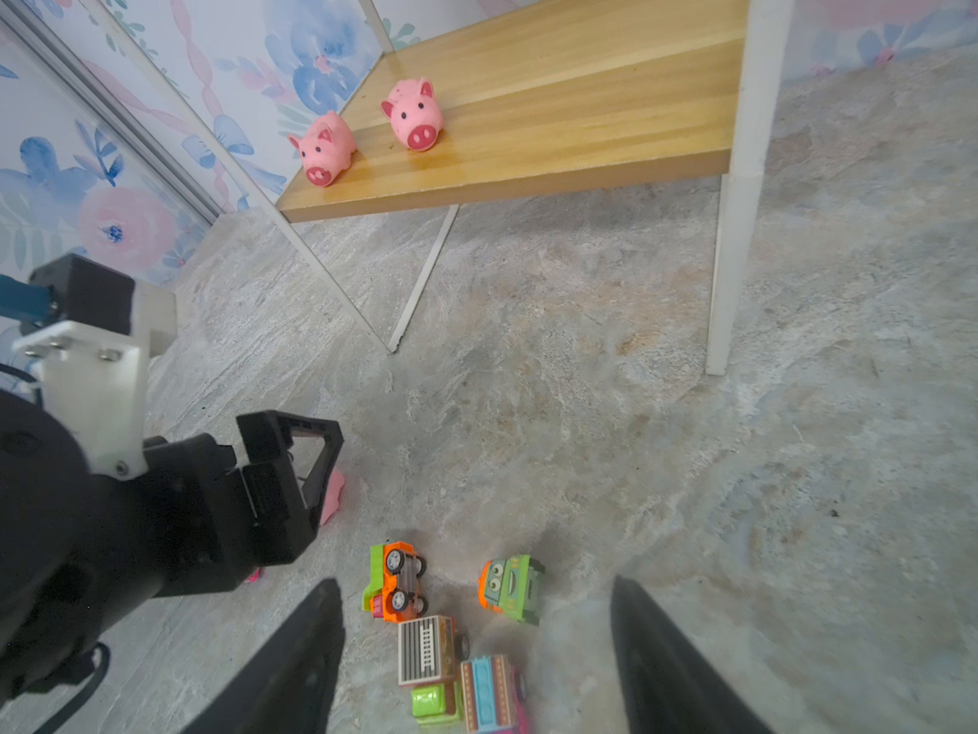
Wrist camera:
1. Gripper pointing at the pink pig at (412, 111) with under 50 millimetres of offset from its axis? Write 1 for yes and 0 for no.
0
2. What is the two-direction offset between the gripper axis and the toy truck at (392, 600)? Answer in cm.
Move the gripper 5 centimetres left and 15 centimetres down.
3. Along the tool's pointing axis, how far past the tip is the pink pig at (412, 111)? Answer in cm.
I'd say 21 centimetres.
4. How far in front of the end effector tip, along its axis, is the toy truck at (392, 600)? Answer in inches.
Looks like 4 inches.
